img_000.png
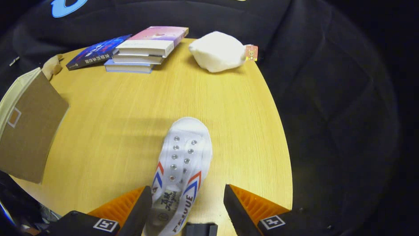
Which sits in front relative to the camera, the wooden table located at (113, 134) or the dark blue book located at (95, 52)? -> the wooden table
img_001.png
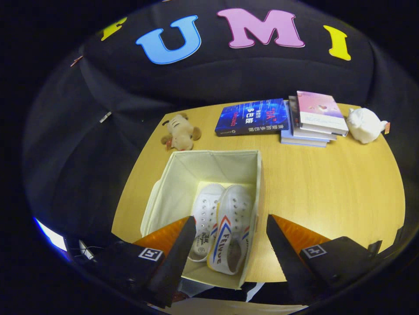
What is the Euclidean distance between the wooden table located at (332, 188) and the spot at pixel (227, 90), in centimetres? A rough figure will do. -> 71 centimetres
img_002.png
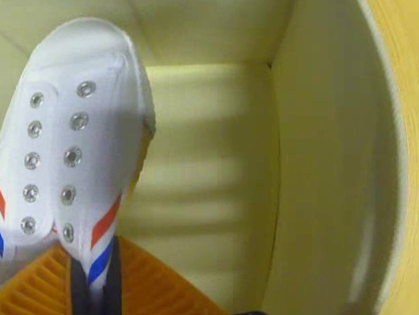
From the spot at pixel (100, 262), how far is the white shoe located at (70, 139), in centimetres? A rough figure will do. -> 6 centimetres
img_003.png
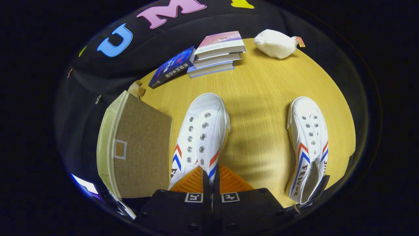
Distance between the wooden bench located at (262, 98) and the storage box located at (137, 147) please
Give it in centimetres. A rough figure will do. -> 31 centimetres
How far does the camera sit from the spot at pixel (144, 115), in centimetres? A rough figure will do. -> 21 centimetres
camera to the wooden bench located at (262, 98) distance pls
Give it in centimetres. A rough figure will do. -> 24 centimetres
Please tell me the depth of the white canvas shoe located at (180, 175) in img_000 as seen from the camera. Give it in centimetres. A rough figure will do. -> 19 centimetres
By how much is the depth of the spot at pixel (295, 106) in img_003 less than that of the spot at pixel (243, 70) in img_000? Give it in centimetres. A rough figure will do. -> 31 centimetres
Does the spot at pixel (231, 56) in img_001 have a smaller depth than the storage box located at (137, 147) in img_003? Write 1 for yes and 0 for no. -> 0
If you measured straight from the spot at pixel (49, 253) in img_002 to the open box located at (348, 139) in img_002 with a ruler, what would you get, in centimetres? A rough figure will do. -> 13 centimetres
